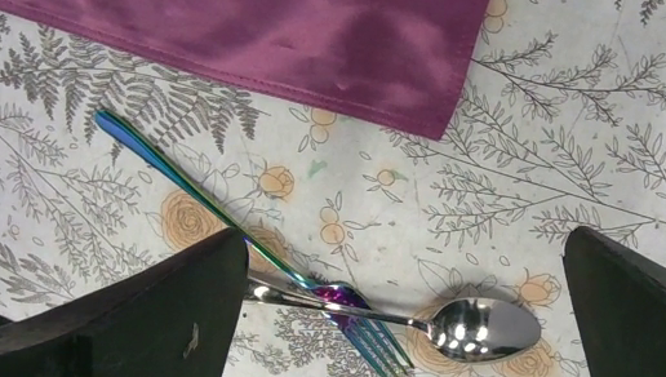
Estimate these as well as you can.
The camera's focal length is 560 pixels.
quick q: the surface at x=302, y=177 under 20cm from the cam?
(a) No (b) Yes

a

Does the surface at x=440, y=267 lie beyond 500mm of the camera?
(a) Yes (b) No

b

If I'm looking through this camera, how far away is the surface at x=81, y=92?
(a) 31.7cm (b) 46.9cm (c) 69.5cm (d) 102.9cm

a

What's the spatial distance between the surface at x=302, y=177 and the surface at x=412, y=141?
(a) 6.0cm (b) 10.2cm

a

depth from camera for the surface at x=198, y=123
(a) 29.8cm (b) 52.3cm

a

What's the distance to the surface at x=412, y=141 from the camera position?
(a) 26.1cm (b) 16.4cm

a

